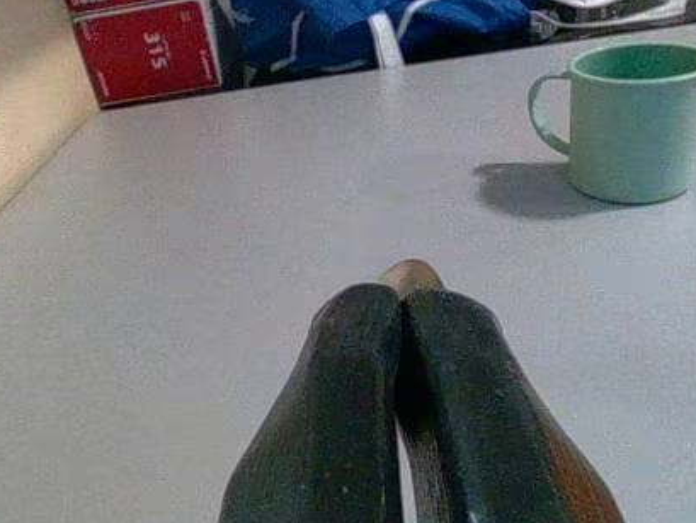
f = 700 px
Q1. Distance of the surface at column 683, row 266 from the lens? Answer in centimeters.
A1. 36.7 centimeters

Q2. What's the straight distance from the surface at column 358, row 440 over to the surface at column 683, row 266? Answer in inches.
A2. 13.7 inches

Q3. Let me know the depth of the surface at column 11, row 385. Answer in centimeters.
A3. 35.8 centimeters

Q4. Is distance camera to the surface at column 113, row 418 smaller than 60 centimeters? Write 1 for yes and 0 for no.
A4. 1

